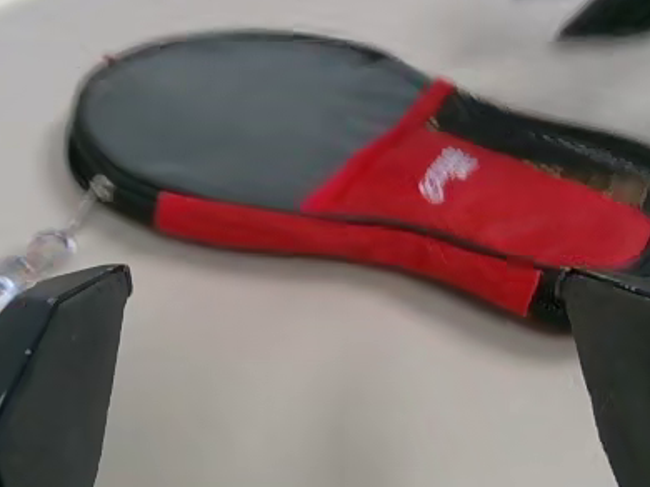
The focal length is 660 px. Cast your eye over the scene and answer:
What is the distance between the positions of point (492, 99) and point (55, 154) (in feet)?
0.756

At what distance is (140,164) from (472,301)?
150 mm

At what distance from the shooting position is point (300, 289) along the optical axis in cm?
25.3

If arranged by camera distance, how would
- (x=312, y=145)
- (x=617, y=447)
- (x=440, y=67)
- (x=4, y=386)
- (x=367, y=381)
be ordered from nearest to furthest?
(x=4, y=386) → (x=617, y=447) → (x=367, y=381) → (x=312, y=145) → (x=440, y=67)

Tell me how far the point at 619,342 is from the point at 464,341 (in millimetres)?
148

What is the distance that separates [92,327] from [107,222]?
0.656 ft

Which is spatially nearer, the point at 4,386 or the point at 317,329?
the point at 4,386

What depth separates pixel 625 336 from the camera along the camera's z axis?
88 millimetres

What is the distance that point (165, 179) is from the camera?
0.272m

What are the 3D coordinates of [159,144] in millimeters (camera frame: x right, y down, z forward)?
(-76, -45, 295)

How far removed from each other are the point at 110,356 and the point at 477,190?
0.189 meters

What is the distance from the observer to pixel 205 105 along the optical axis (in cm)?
32.6

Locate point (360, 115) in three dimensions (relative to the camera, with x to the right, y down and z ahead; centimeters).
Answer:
(1.7, -6.2, 32.2)

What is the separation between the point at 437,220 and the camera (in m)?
0.244

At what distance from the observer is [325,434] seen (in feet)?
0.671

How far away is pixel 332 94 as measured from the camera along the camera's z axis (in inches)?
13.33

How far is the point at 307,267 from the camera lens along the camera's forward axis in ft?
0.855

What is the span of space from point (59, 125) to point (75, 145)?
45mm

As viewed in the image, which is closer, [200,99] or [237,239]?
[237,239]

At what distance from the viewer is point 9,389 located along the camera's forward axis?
0.063 meters

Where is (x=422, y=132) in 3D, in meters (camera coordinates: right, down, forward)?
(0.043, -0.050, 0.295)

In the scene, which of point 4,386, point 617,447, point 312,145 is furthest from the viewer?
point 312,145

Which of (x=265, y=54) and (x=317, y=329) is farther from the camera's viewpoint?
(x=265, y=54)
